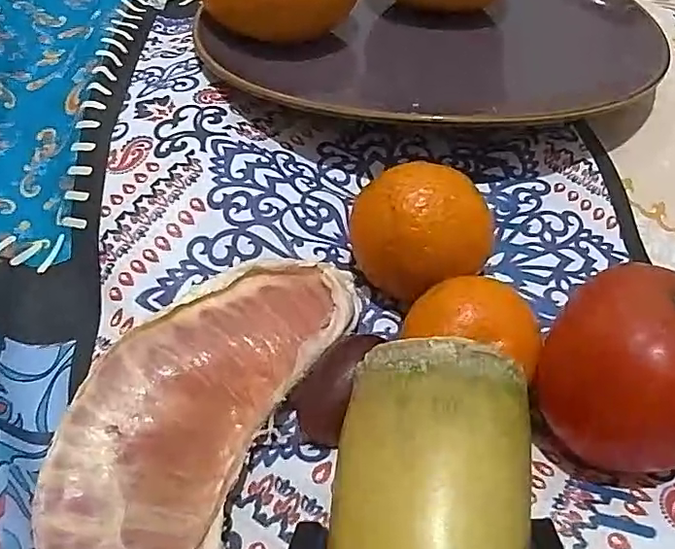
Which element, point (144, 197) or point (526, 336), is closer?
point (526, 336)

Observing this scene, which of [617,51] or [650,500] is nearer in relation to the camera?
[650,500]

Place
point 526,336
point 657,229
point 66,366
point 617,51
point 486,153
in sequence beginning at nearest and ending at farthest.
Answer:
point 526,336
point 66,366
point 657,229
point 486,153
point 617,51

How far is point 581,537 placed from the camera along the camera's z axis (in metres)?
0.112

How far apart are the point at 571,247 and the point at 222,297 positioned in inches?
4.00

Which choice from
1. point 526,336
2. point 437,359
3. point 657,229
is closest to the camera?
point 437,359

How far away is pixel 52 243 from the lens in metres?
0.180

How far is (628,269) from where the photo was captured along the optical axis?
4.74 inches

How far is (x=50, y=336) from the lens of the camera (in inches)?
6.25

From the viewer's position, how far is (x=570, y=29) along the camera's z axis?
0.788 ft

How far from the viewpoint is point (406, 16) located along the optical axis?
0.816ft

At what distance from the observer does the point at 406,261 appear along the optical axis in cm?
14.4

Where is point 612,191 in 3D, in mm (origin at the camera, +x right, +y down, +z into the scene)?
(90, -30, 183)

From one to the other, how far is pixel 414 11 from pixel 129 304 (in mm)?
179

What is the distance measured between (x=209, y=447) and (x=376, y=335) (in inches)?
1.82

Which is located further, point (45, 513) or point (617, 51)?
point (617, 51)

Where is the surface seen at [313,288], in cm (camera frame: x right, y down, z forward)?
(-0.6, 0.3, 15.3)

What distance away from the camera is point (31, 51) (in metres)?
0.245

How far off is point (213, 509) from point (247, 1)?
0.176 meters

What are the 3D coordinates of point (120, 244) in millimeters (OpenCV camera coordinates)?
(-64, -11, 168)

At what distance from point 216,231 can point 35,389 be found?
6.8 cm

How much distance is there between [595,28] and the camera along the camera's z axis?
9.32 inches
